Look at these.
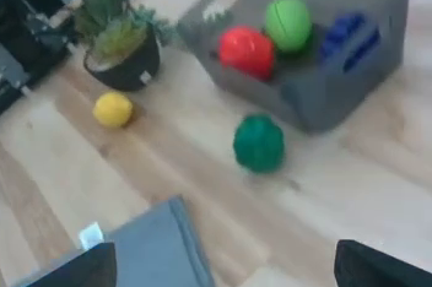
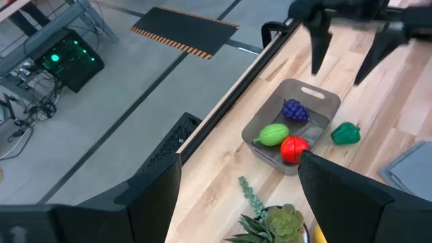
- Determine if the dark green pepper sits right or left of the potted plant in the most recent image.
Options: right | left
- right
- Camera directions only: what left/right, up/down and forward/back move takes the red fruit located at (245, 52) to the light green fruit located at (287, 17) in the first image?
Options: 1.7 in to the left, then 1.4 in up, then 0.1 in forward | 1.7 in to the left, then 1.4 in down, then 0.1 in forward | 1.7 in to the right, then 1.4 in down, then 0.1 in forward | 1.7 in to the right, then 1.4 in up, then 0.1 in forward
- 1.7 in to the right, then 1.4 in up, then 0.1 in forward
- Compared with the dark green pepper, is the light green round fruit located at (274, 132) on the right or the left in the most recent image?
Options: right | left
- left
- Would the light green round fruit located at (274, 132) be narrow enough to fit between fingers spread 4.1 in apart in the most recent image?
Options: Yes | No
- Yes
